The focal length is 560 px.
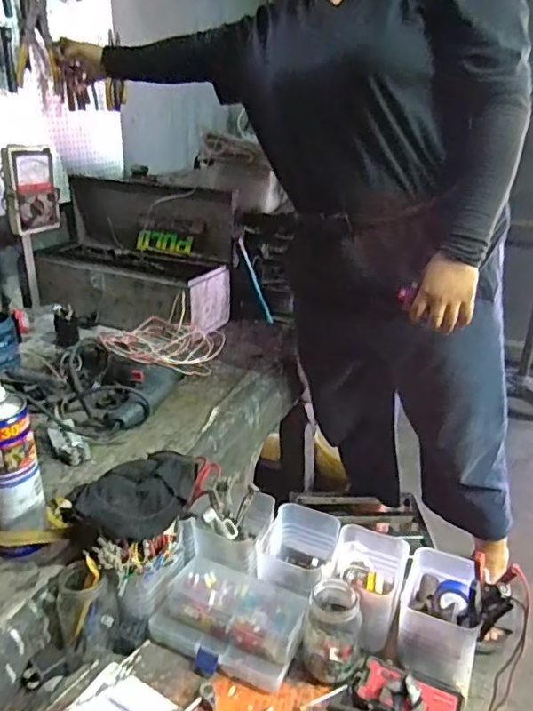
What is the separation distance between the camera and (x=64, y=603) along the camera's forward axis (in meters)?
0.64

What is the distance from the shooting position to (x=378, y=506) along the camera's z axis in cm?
138.6

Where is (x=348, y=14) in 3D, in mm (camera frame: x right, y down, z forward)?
(127, -527, 868)

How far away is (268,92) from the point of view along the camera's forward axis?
98.0 cm

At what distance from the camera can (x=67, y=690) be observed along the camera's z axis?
2.024 feet

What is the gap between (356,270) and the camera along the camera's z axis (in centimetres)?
96.7

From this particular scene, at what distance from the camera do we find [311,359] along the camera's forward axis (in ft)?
3.74

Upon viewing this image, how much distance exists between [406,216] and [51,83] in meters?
0.96

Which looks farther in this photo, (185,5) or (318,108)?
(185,5)

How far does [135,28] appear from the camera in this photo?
1.68 meters

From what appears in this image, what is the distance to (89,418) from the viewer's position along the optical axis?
96.5cm

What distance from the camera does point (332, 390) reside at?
3.779 ft

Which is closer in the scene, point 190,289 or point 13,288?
point 190,289

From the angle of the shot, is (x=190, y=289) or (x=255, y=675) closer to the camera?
(x=255, y=675)

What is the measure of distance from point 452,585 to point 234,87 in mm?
979

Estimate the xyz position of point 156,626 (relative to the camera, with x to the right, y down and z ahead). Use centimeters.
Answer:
(-13.2, 32.5, 67.3)

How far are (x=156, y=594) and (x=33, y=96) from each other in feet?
3.88

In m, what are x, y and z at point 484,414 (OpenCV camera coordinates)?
(0.400, 0.108, 1.027)

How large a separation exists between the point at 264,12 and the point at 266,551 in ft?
3.13

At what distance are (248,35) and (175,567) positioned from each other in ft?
3.14

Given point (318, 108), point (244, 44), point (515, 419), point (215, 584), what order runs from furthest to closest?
point (515, 419)
point (244, 44)
point (318, 108)
point (215, 584)

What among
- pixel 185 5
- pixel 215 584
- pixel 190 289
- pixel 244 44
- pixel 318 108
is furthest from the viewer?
pixel 185 5

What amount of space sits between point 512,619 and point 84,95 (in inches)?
61.82
